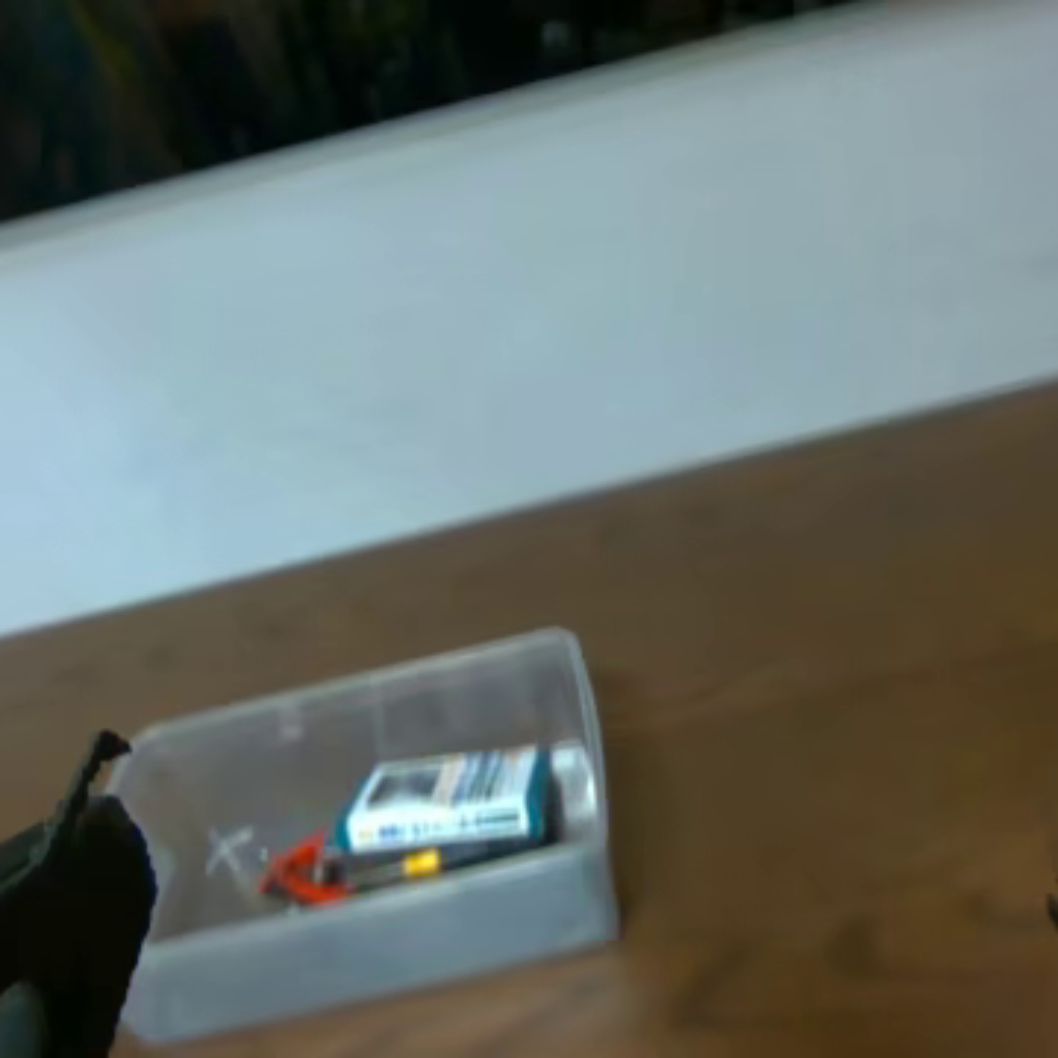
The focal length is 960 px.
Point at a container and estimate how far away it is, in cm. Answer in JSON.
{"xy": [236, 780], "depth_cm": 65.0}
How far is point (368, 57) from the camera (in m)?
0.79
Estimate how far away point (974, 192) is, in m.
0.85
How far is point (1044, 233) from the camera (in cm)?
88.2
